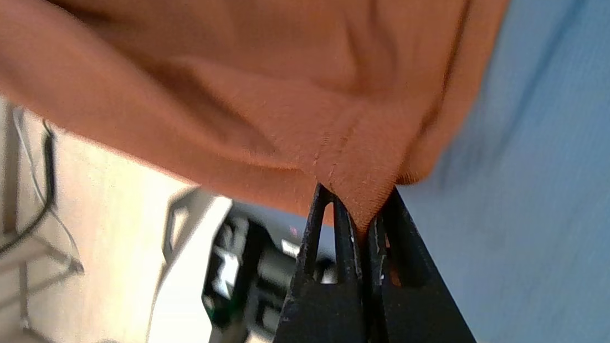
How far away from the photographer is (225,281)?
2.446 ft

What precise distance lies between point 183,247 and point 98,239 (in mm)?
636

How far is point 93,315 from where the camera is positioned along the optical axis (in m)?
1.306

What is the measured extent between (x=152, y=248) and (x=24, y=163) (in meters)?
0.596

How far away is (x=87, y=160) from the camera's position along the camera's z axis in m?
1.164

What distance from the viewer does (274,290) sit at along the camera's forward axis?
68.7cm

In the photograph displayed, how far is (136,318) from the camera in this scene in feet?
3.980

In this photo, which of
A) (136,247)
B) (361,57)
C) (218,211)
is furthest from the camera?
(136,247)

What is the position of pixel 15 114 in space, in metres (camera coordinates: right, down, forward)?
(-0.955, -0.188, 1.214)

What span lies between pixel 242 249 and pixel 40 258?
1.080 meters

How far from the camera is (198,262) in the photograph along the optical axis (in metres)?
0.733

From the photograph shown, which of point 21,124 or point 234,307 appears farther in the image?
point 21,124

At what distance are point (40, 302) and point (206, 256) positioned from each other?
3.759 ft

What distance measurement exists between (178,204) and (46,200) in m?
0.799

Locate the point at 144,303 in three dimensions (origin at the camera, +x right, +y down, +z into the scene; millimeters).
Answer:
(-525, 436, 1183)

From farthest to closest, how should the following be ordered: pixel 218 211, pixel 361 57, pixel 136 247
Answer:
pixel 136 247 > pixel 218 211 > pixel 361 57

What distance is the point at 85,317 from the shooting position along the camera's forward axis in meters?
1.329

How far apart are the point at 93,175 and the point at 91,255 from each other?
0.289 meters

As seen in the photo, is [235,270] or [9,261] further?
[9,261]

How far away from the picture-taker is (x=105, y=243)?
119.3 centimetres

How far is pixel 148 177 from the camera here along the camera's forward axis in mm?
1088

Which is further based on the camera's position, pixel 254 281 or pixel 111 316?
pixel 111 316

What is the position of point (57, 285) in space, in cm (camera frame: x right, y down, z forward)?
(-91.9, 42.3, 135.0)
